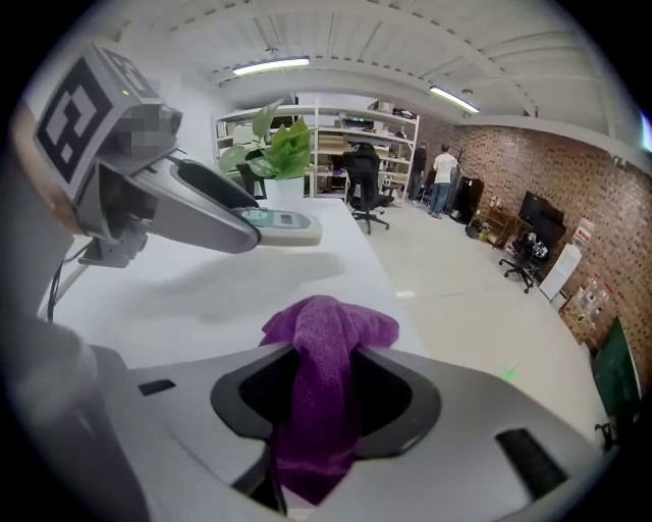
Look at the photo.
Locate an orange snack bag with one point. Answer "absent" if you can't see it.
absent

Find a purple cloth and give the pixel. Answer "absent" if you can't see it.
(320, 382)

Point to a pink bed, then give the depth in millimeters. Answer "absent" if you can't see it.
absent

